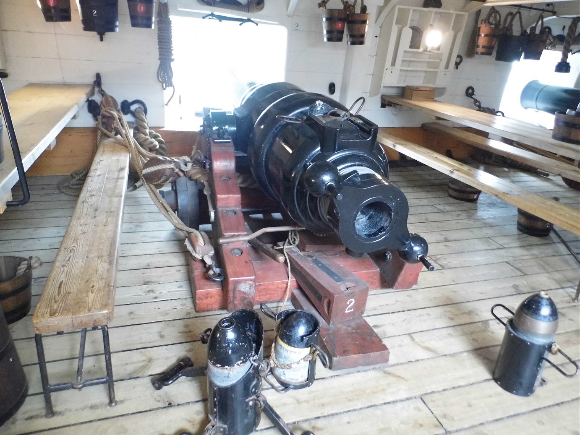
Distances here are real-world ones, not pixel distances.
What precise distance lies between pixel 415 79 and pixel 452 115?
2.80 ft

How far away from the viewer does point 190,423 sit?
1.29 m

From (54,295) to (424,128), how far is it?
149 inches

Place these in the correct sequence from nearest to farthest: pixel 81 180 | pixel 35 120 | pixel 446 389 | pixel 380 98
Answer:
pixel 446 389, pixel 35 120, pixel 81 180, pixel 380 98

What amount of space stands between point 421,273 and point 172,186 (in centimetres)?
148

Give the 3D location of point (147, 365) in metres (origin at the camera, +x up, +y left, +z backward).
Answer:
(-0.51, 0.49, -1.50)

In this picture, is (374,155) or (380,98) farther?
(380,98)

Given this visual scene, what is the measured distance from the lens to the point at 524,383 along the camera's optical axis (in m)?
1.46

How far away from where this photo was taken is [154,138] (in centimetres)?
318

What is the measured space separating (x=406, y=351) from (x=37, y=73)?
9.92 ft

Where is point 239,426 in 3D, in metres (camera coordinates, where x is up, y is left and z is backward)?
(-0.58, 0.14, -1.22)

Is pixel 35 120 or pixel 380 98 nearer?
pixel 35 120

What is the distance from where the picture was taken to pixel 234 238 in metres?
1.78

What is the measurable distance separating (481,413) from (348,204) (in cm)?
80

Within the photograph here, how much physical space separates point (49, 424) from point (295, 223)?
47.5 inches

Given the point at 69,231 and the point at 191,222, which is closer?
the point at 69,231

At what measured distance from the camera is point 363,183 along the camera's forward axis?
53.3 inches

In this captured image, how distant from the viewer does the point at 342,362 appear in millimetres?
1495

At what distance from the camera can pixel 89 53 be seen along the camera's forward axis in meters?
3.11

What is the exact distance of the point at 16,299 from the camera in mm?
1612

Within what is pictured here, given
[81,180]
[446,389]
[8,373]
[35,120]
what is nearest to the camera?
[8,373]

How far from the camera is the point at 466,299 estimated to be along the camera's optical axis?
2039 millimetres

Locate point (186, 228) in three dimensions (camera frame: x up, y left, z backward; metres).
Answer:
(-0.05, 0.45, -1.92)
